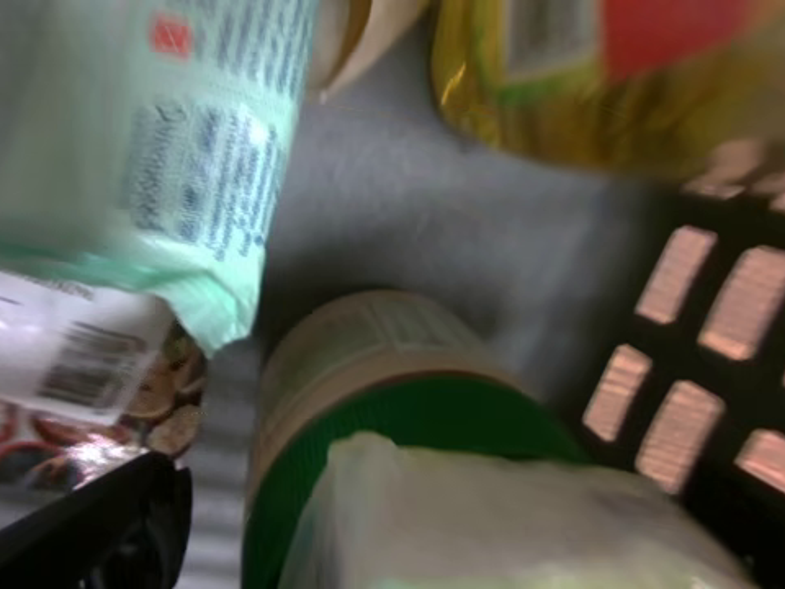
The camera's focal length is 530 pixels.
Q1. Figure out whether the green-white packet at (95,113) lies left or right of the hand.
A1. left

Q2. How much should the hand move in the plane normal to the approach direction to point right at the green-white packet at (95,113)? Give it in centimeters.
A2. left: 4.4 centimeters / up: 6.3 centimeters

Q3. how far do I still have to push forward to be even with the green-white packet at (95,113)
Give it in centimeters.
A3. 0.6 centimeters

